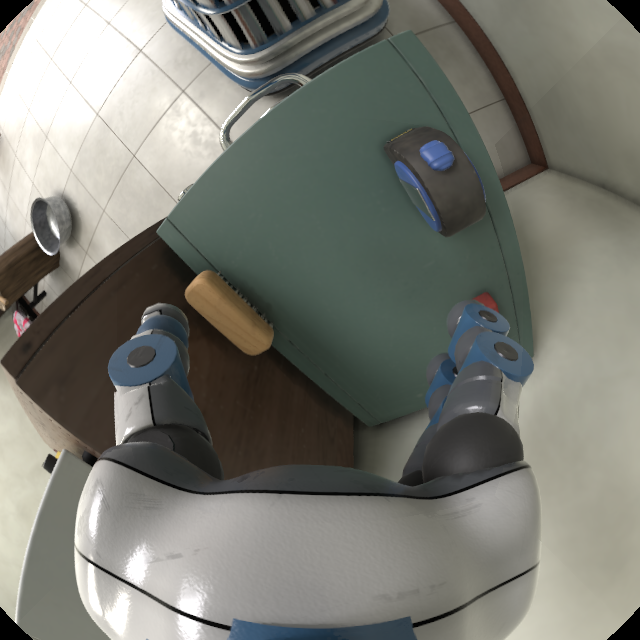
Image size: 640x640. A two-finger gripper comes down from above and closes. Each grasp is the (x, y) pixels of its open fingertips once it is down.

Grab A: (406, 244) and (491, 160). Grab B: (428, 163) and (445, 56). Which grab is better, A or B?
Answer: A

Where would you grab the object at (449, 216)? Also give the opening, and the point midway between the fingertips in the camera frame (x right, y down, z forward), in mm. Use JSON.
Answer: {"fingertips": [[396, 201], [474, 158]], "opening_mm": 62, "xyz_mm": [73, -89, 135]}

